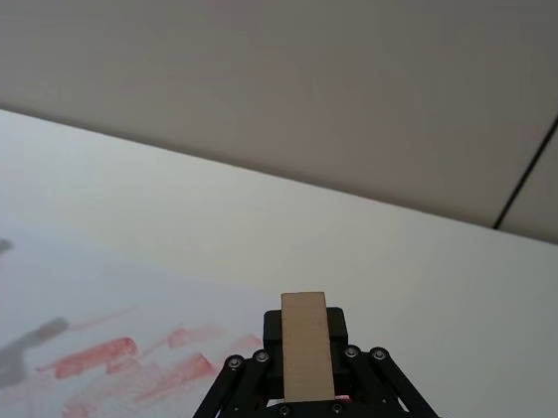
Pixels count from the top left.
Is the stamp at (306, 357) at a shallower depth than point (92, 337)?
Yes.

